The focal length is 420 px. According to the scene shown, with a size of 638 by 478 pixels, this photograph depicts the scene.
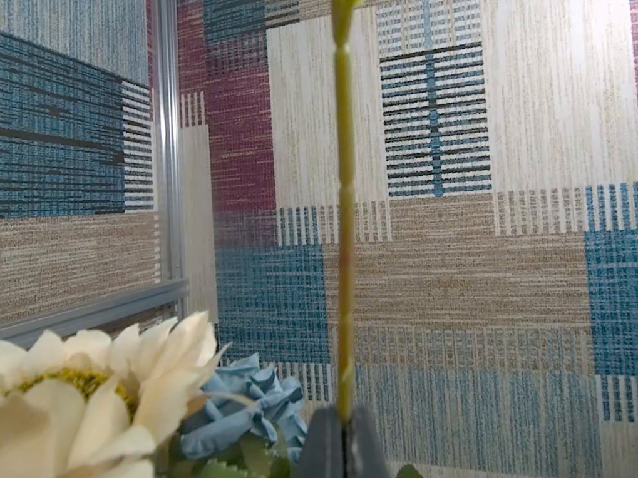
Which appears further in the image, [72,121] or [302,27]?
[302,27]

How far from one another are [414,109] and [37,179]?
545mm

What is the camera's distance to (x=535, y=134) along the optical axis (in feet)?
1.95

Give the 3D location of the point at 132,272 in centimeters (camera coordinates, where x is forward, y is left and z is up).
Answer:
(74.7, 31.6, -4.9)

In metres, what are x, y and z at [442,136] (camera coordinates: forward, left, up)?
(0.637, -0.194, 0.153)

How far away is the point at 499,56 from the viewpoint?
0.60 metres

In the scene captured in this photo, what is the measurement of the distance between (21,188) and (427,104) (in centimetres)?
57.6

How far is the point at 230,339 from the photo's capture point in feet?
2.65

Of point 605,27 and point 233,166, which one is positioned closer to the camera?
point 605,27

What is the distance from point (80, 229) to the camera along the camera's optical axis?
0.65m

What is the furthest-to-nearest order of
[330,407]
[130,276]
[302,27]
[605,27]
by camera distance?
[130,276]
[302,27]
[605,27]
[330,407]

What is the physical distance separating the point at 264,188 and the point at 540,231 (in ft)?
1.49

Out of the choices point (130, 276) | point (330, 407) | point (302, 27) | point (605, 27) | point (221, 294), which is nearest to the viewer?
point (330, 407)

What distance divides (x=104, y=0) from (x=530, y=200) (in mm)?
731

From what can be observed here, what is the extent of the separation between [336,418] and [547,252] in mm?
617

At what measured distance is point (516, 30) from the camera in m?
0.59

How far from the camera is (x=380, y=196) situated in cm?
68.2

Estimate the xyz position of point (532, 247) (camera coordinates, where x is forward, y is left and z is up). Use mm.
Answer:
(614, -319, -9)

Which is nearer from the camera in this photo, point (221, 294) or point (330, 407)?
point (330, 407)

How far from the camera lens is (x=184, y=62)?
2.587 feet

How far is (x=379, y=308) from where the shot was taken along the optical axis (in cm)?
70.4

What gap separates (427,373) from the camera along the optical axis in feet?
2.25

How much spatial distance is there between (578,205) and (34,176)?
75.3 cm
